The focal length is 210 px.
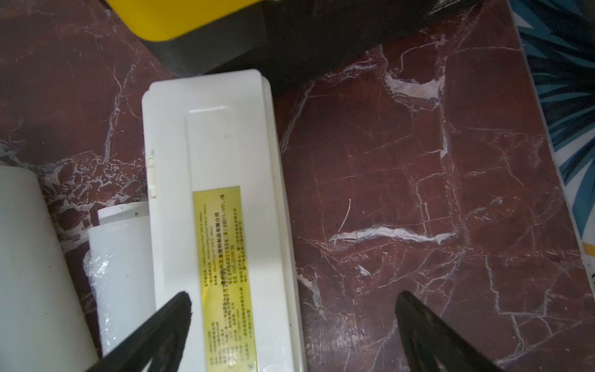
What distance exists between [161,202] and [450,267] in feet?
0.88

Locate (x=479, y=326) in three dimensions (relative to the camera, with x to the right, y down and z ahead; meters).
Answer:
(0.189, 0.135, 0.211)

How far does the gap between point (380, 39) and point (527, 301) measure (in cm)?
29.2

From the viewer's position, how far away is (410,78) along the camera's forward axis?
0.759 feet

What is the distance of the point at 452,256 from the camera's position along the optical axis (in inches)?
8.52

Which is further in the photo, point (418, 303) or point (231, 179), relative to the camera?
point (231, 179)

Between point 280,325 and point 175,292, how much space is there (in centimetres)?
6.6

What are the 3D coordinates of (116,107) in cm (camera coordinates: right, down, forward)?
(-19.3, -7.8, 22.9)

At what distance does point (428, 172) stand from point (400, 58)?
12.2cm

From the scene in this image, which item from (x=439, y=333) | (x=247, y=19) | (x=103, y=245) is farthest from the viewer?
(x=103, y=245)

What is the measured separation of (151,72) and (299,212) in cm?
21.9

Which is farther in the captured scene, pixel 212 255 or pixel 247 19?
pixel 212 255

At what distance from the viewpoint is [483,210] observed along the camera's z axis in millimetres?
220

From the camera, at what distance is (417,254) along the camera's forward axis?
0.710 feet

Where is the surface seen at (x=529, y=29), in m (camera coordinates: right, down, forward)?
(0.271, -0.164, 0.239)

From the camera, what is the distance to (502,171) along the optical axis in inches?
8.79

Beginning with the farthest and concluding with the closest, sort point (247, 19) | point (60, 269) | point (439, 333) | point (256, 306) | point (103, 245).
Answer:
point (60, 269) > point (103, 245) > point (256, 306) > point (247, 19) > point (439, 333)

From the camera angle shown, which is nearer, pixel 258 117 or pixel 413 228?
pixel 258 117

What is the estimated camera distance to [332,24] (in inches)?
5.87

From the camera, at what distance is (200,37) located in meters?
0.10

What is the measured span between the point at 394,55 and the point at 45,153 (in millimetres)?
395

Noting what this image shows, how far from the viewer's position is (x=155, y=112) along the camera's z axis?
135 millimetres

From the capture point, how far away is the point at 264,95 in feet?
0.45
